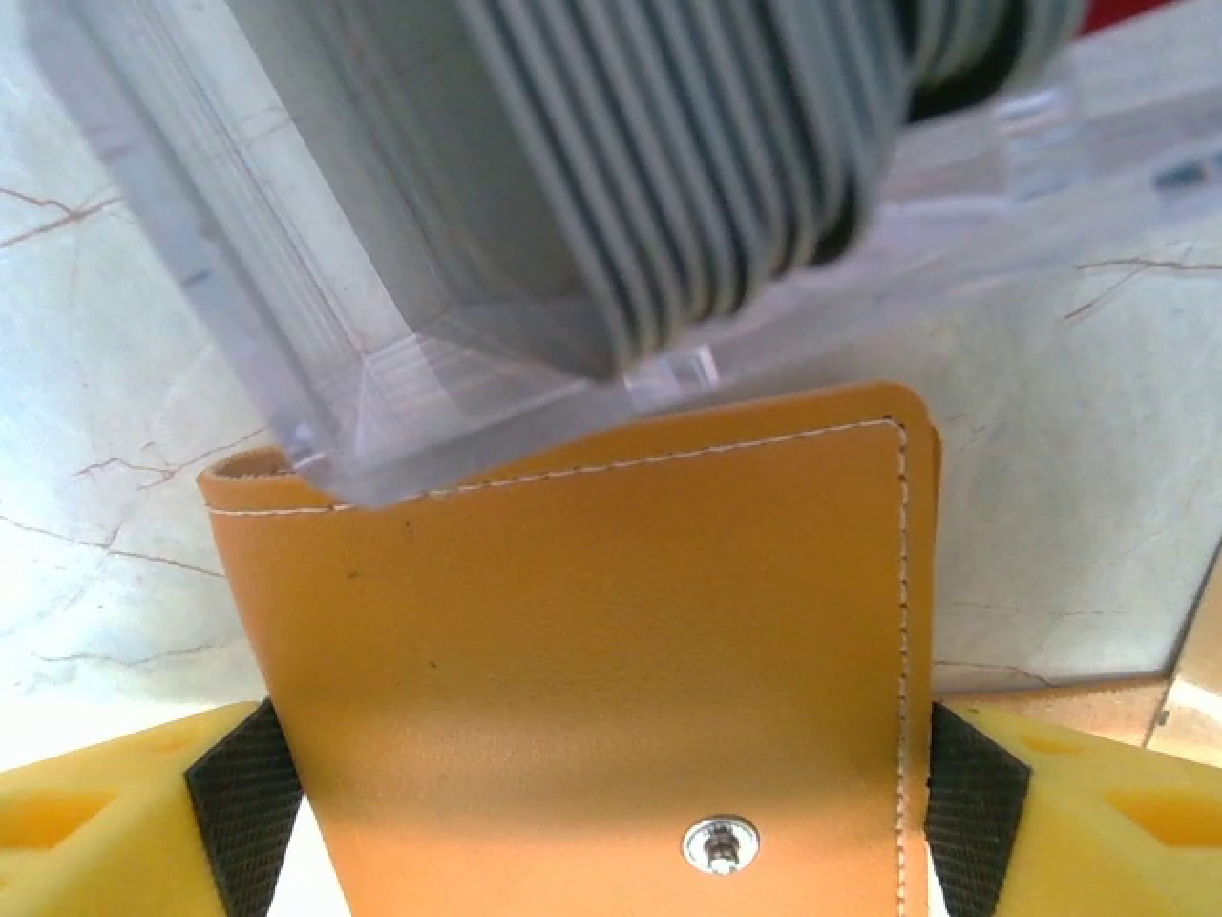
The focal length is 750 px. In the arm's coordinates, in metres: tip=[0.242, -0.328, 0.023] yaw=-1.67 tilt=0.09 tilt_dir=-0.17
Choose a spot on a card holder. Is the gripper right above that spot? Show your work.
Card holder: at (571, 631)
Spot straight below the gripper: (606, 744)
Gap right in the picture ≈ -0.003 m
Gap up in the picture ≈ 0.022 m
Picture right, in the arm's axes = (cos(yaw), sin(yaw)) = (cos(-1.67), sin(-1.67)) = (-0.099, -0.995)
Picture up, in the arm's axes = (-sin(yaw), cos(yaw)) = (0.995, -0.099)
Move = gap right · picture right + gap up · picture up = -0.003 · (-0.099, -0.995) + 0.022 · (0.995, -0.099) = (0.022, 0.001) m
Target = tip + move = (0.242, -0.328) + (0.022, 0.001) = (0.264, -0.327) m
Length of the move = √(0.022² + 0.001²) = 0.022 m
Lined up (within 0.02 m)? 0.022 ≥ 0.02, so no
